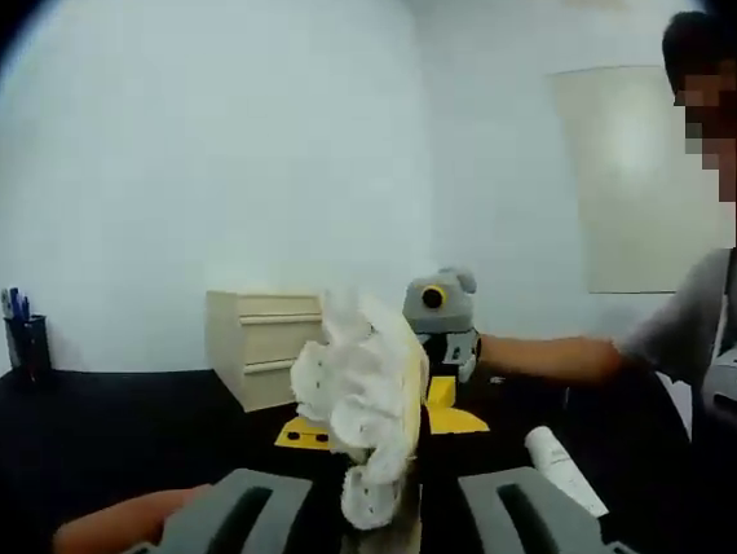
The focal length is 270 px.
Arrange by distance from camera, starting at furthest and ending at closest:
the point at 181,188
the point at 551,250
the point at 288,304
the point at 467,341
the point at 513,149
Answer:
the point at 513,149, the point at 551,250, the point at 181,188, the point at 288,304, the point at 467,341

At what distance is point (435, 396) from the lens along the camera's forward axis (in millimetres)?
196

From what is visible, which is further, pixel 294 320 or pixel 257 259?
pixel 257 259

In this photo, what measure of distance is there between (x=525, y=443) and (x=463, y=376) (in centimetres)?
9.4

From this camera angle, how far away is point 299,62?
0.56 metres

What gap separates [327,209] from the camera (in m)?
0.64

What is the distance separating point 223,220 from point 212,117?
232 millimetres

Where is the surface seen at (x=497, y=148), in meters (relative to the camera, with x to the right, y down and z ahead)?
(0.439, -0.446, 0.794)

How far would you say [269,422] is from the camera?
26.8 cm

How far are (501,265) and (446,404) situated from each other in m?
0.71

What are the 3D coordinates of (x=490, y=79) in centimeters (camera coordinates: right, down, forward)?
(46.9, -77.5, 78.5)

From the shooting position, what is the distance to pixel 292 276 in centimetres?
57.4

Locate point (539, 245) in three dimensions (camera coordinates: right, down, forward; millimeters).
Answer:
(513, -97, 703)

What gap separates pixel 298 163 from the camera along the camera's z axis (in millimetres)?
579

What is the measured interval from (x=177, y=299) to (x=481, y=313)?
83.2 cm

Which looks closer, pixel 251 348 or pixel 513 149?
pixel 251 348

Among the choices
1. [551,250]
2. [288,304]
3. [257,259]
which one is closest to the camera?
[288,304]

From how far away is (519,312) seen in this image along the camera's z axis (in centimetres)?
74.1

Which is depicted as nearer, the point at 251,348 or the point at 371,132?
the point at 251,348

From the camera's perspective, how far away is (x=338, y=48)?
0.65 meters

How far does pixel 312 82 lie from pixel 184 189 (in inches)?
17.84

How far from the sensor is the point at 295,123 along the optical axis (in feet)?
1.87

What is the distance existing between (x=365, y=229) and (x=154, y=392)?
0.61m
